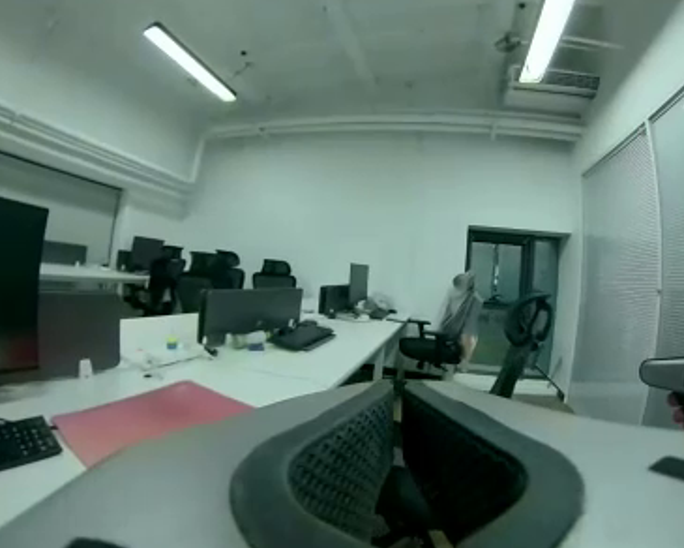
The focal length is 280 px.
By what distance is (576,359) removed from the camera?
215.1cm

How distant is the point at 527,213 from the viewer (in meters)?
2.675

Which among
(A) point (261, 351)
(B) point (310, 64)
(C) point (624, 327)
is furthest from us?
(B) point (310, 64)

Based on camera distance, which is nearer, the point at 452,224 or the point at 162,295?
the point at 452,224

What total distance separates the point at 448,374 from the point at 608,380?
1.536 metres

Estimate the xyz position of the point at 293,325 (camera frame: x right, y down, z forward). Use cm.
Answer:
(-31.2, 32.9, 183.2)

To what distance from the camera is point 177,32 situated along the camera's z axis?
2378mm

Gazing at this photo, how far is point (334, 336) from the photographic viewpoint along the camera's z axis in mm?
1692

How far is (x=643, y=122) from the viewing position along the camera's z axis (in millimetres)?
1100

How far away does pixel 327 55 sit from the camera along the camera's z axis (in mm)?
2664

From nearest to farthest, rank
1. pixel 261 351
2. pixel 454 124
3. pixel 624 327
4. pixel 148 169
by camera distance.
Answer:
pixel 261 351, pixel 624 327, pixel 454 124, pixel 148 169

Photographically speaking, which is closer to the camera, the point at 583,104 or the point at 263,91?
the point at 583,104

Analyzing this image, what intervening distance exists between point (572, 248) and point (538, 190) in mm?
766

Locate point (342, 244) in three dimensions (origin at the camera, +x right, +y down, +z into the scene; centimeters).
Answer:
(-0.5, -34.5, 339.1)

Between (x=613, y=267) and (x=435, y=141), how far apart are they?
2.344 meters

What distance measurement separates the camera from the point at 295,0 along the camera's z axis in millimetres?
1946

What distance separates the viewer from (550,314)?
75.4cm

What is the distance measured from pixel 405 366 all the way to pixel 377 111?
2.917m

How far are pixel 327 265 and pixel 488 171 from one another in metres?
2.210

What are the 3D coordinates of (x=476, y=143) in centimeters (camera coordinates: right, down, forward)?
(154.9, -152.3, 284.4)

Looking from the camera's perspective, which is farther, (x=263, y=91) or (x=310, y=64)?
(x=263, y=91)

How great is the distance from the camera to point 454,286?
2.691 meters

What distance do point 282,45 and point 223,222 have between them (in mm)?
2442
